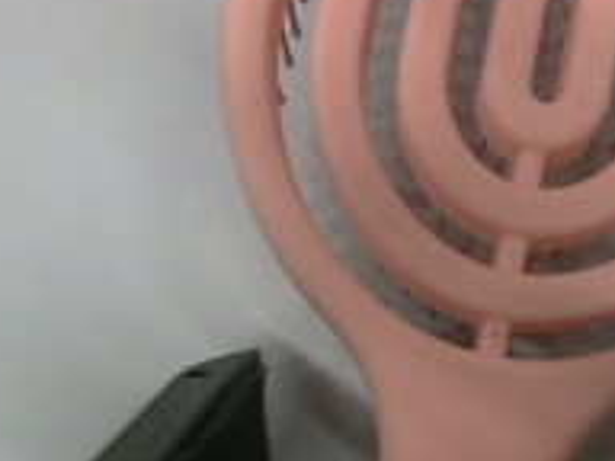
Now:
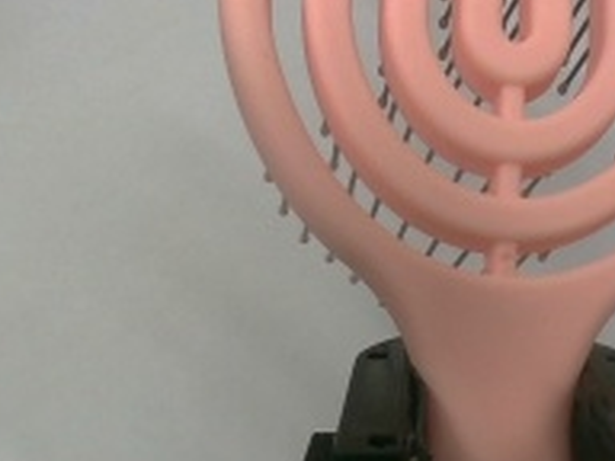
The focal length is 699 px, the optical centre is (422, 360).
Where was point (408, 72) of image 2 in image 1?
moved
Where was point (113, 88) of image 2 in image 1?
out of view
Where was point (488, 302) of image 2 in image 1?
moved
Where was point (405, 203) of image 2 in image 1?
moved
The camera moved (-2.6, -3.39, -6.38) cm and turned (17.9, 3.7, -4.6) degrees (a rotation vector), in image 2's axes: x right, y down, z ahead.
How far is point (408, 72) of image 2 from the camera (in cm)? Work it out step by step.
Same point in image 1: it moved, so can't triangulate
Depth by eye ≈ 8.2 cm
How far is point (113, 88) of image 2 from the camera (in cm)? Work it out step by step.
Same point in image 1: out of view, so can't triangulate
Depth by eye ≈ 21.9 cm
